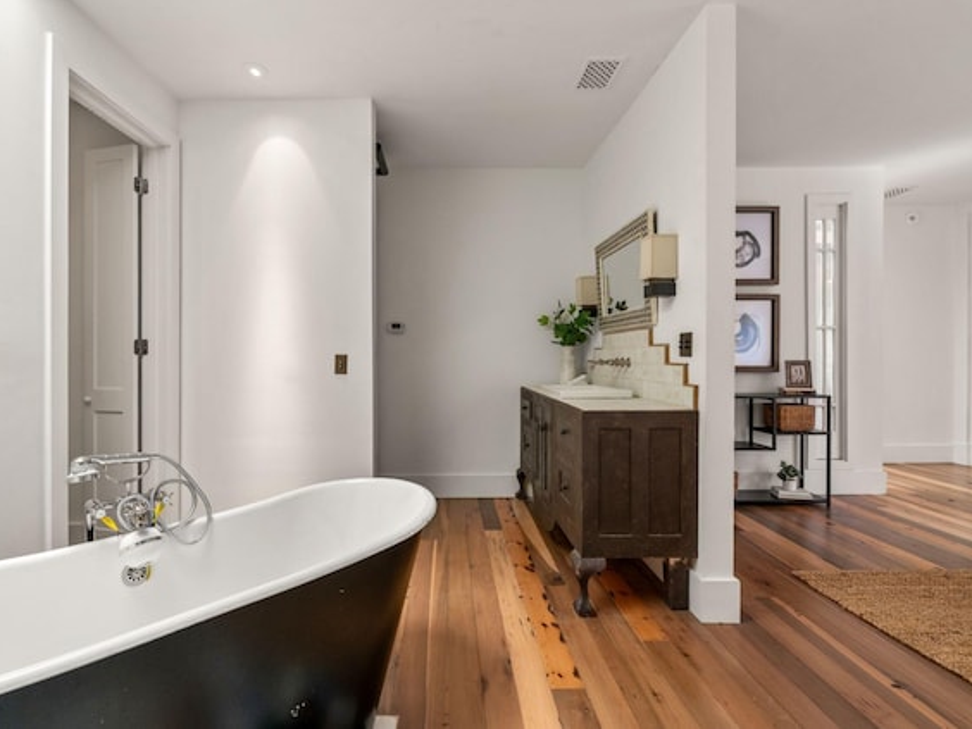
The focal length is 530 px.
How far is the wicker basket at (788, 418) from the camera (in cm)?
382.4
